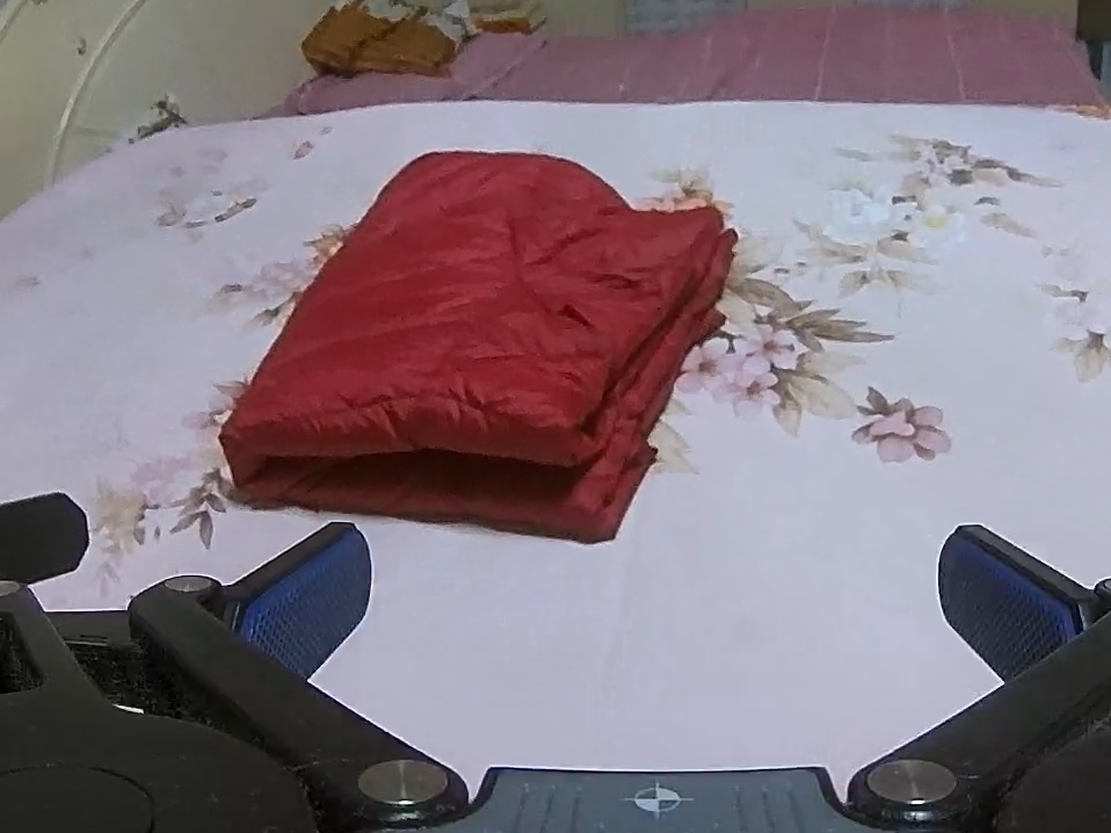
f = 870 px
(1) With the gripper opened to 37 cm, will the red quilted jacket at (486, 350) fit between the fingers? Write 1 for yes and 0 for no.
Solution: 1
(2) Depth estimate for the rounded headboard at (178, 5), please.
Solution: About 153.9 cm from the camera.
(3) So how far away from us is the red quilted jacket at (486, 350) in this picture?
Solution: It's 42.1 cm away.
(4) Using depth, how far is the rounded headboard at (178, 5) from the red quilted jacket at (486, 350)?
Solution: It's about 161.5 cm.
